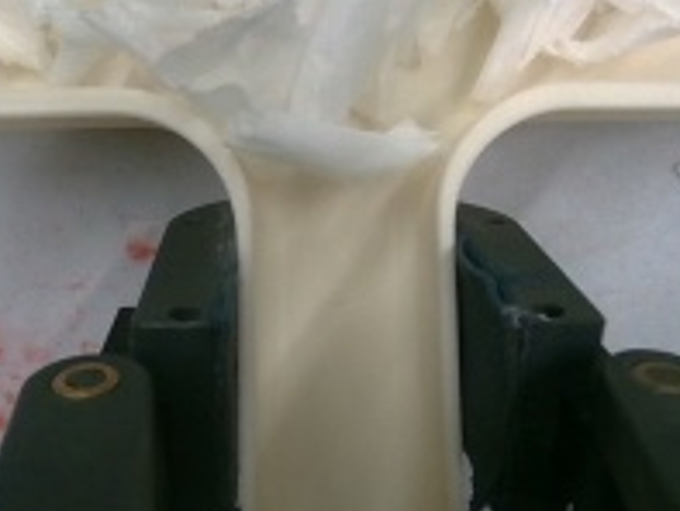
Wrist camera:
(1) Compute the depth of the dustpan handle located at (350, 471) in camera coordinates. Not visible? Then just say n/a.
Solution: The camera is separated from the dustpan handle located at (350, 471) by 9.3 cm.
